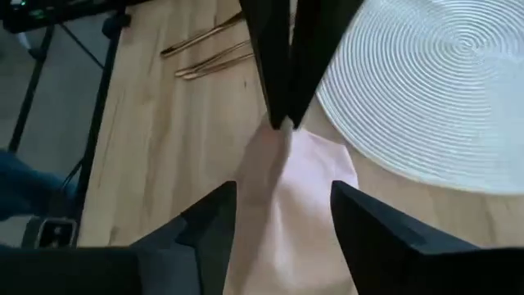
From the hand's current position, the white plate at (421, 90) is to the right.
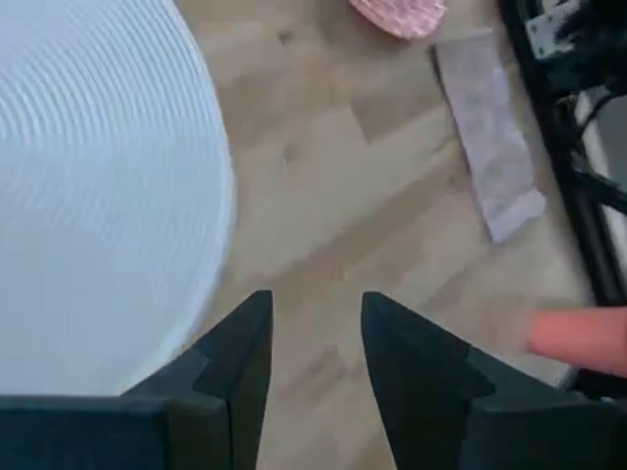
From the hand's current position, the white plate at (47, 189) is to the left.
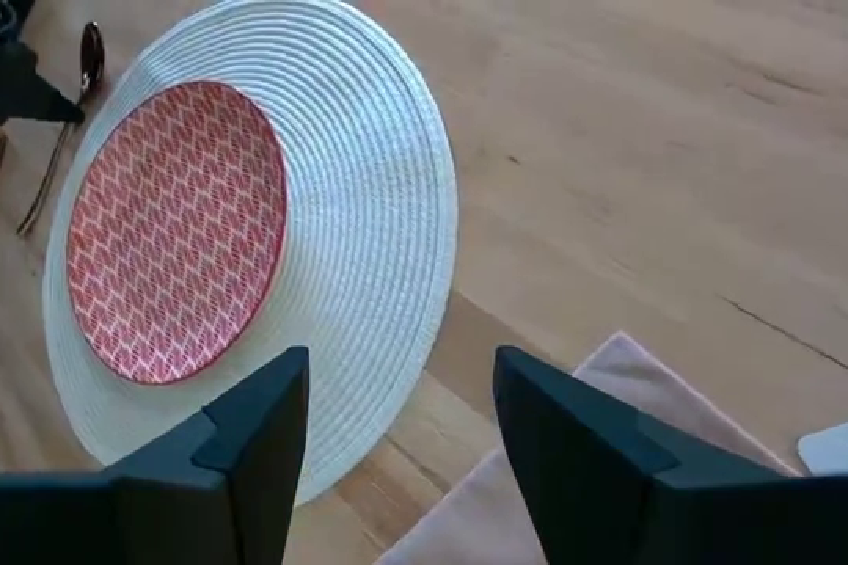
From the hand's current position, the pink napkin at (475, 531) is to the right.
